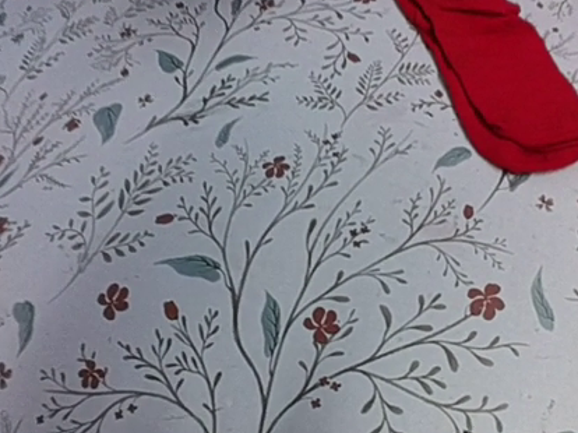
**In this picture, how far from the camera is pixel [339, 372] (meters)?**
It's about 0.184 meters away.

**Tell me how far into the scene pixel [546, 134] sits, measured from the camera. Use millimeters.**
233 millimeters from the camera.

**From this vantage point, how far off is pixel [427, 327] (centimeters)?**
Around 19.1 centimeters.

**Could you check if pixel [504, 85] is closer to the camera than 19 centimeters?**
no

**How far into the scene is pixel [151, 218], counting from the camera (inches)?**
9.1 inches, roughly.

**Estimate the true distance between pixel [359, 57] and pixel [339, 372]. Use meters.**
Approximately 0.199 meters.

